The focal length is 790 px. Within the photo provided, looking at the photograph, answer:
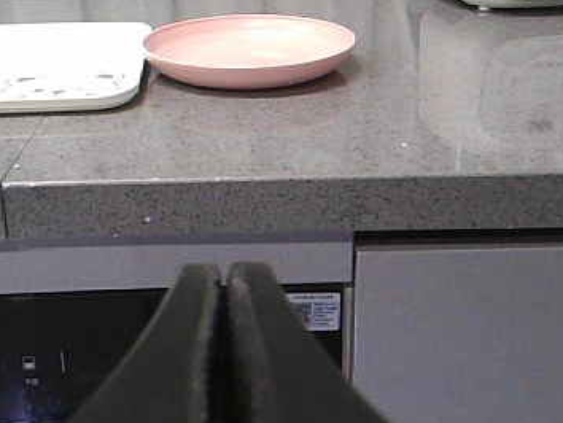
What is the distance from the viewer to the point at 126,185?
0.497 metres

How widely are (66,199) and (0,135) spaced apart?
0.110m

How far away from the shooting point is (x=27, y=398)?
0.580 meters

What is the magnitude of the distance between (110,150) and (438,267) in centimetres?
23.7

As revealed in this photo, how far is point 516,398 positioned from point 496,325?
6.5 centimetres

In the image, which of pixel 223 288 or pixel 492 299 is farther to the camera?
pixel 492 299

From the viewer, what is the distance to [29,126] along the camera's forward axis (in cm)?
58.6

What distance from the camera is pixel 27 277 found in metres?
0.534

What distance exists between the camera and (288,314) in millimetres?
103

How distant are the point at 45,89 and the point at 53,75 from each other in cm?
4.1

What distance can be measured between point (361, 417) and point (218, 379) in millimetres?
27

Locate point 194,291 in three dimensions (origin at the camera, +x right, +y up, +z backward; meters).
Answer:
(-0.011, -0.011, -0.106)

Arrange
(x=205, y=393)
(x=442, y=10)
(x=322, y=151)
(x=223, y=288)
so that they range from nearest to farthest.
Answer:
(x=205, y=393) < (x=223, y=288) < (x=322, y=151) < (x=442, y=10)

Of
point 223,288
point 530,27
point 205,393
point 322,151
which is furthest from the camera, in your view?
point 530,27

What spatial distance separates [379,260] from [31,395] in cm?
26.8

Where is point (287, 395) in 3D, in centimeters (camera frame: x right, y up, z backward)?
(0.0, -1.9, -8.4)

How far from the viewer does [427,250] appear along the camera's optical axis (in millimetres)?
543

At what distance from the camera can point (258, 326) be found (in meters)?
0.097

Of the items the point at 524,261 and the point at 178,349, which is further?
the point at 524,261

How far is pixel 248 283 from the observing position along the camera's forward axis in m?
0.110

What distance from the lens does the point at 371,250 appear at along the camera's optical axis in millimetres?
543

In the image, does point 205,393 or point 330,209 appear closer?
point 205,393

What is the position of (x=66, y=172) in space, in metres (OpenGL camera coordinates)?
(-0.140, 0.025, -0.507)
